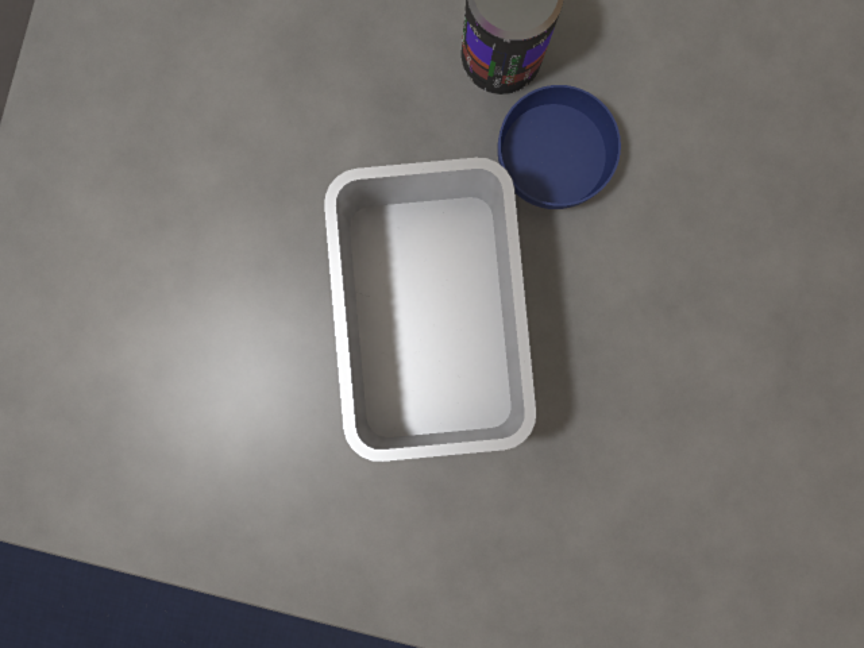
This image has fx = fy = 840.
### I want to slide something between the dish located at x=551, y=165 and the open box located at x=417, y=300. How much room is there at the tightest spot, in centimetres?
1.3

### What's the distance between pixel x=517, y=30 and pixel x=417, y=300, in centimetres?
21.9

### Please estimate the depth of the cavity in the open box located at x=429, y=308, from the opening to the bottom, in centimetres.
9.8

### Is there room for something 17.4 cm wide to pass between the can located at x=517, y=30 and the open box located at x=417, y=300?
no

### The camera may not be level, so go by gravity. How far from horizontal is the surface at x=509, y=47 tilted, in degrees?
90

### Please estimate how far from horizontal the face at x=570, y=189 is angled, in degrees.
0

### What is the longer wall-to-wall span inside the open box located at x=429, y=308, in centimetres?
18.5

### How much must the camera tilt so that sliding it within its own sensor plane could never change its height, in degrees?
3

